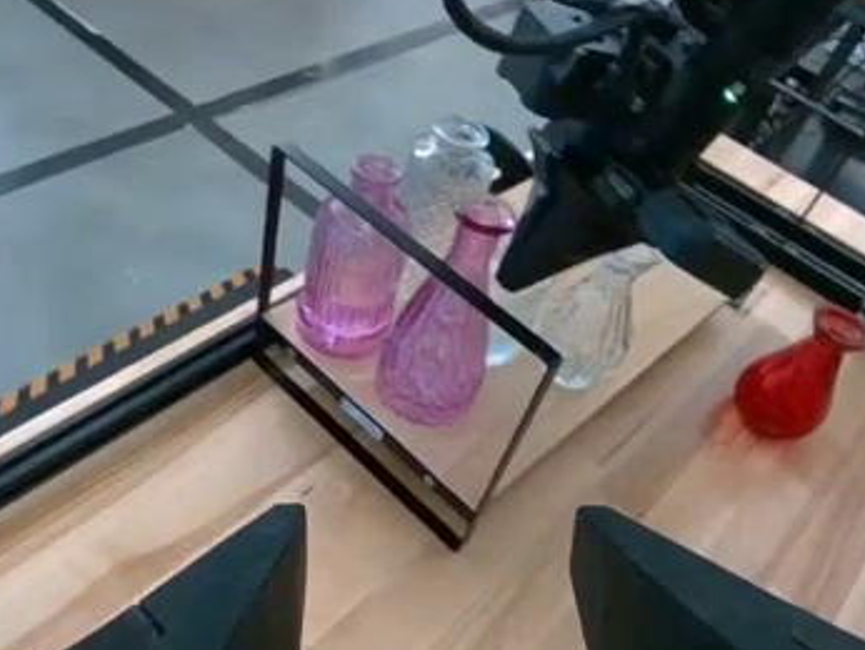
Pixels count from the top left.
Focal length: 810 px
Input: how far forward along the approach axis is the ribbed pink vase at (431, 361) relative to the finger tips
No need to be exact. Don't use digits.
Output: thirty-seven centimetres
